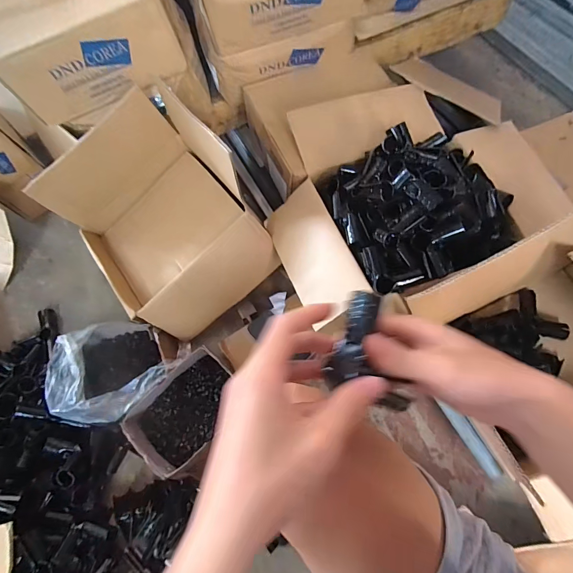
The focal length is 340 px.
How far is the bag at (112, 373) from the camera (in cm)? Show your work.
Endpoints: (48, 362), (180, 362)
Physical size ≈ 26.9 cm
Size in the image = 180 − 48 = 132 px
Depth = focal length × physical size / size in the image = 340 × 26.9 / 132 = 69.3 cm
